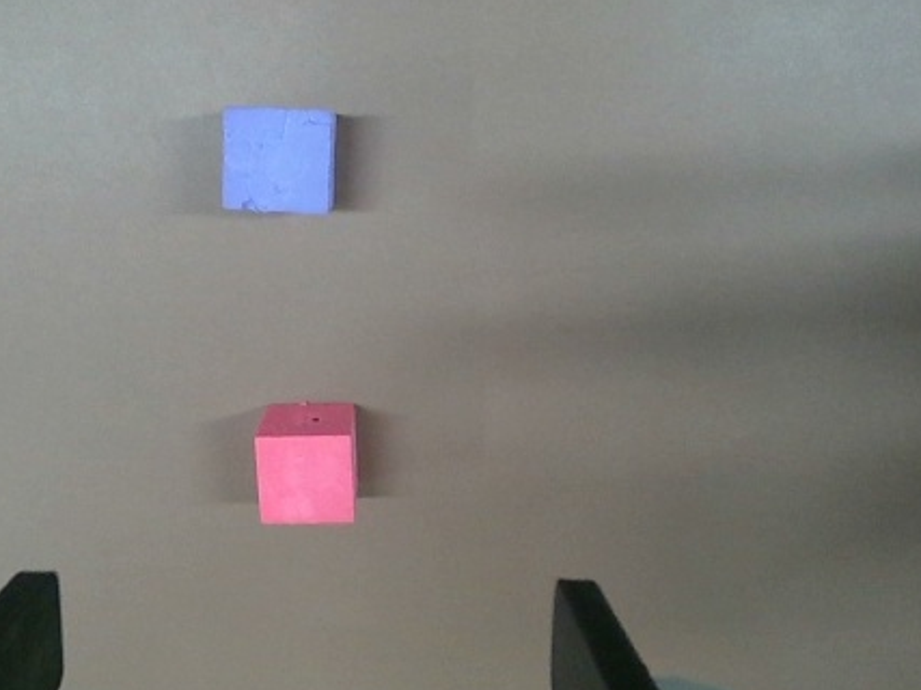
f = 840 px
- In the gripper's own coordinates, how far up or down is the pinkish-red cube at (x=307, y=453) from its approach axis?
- Move the gripper 5.7 centimetres down.
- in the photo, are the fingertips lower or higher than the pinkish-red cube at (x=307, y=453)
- In the photo, the fingertips appear lower than the pinkish-red cube at (x=307, y=453).
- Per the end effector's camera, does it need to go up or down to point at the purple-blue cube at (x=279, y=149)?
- Up, in the camera frame.
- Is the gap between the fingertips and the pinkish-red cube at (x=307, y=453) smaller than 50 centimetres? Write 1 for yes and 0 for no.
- 1
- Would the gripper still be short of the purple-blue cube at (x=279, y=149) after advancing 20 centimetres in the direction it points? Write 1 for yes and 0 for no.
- 1
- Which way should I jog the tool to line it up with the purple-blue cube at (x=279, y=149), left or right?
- Should be left.
